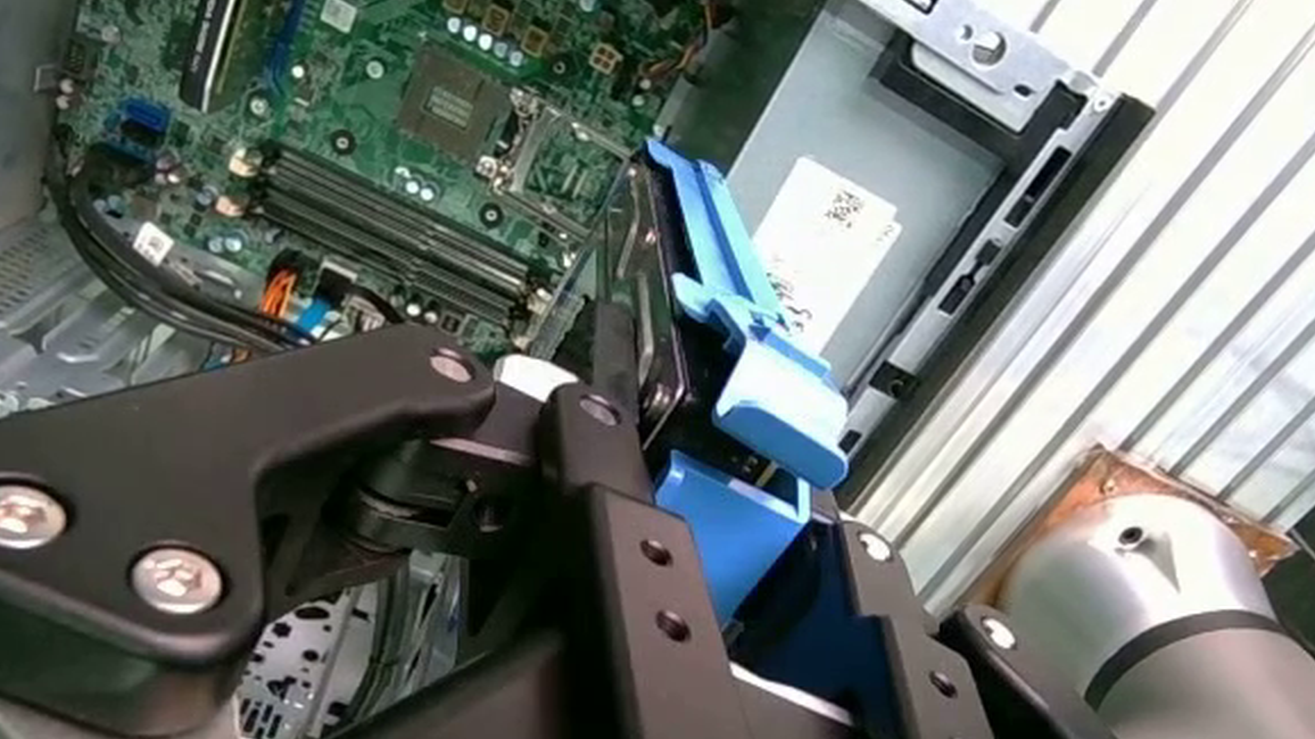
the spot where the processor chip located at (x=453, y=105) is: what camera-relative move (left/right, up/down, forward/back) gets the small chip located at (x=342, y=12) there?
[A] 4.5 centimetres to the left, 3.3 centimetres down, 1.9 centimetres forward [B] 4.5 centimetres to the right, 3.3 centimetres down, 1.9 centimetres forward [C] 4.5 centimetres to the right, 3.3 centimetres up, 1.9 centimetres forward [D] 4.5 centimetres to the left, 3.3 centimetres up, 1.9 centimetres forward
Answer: [B] 4.5 centimetres to the right, 3.3 centimetres down, 1.9 centimetres forward
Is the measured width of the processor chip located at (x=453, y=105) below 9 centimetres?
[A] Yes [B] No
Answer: [A] Yes
